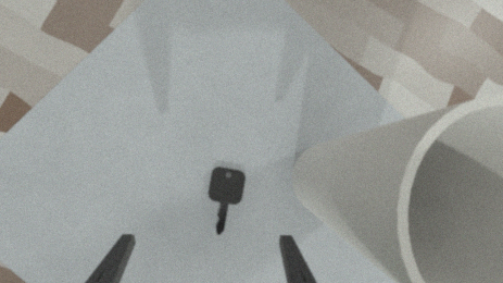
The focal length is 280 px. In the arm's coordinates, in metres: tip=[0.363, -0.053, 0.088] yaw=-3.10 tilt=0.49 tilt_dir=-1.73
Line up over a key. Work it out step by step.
Key: pixel (225, 192)
Going straight down, the gripper lands at: (204, 211)
Gap right in the picture ≈ 0.013 m
Gap up in the picture ≈ 0.012 m
Picture right, in the arm's axes = (cos(yaw), sin(yaw)) = (cos(-3.10), sin(-3.10)) = (-0.999, -0.042)
Picture up, in the arm's axes = (-sin(yaw), cos(yaw)) = (0.042, -0.999)
Move = gap right × picture right + gap up × picture up = 0.013 × (-0.999, -0.042) + 0.012 × (0.042, -0.999) = (-0.012, -0.013) m
Goal = tip + move = (0.363, -0.053) + (-0.012, -0.013) = (0.351, -0.066) m
Distance to move = √((-0.012)² + (-0.013)²) = 0.018 m
Lined up before the move (within 0.02 m)? 0.018 < 0.02, so yes
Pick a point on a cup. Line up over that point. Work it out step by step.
Cup: pixel (448, 210)
Going straight down, the gripper lands at: (204, 211)
Gap right in the picture ≈ 0.106 m
Gap up in the picture ≈ 0.013 m
Picture right, in the arm's axes = (cos(yaw), sin(yaw)) = (cos(-3.10), sin(-3.10)) = (-0.999, -0.042)
Picture up, in the arm's axes = (-sin(yaw), cos(yaw)) = (0.042, -0.999)
Move = gap right × picture right + gap up × picture up = 0.106 × (-0.999, -0.042) + 0.013 × (0.042, -0.999) = (-0.105, -0.017) m
Goal = tip + move = (0.363, -0.053) + (-0.105, -0.017) = (0.258, -0.070) m
Distance to move = √((-0.105)² + (-0.017)²) = 0.106 m
Lined up before the move (within 0.02 m)? 0.106 ≥ 0.02, so no
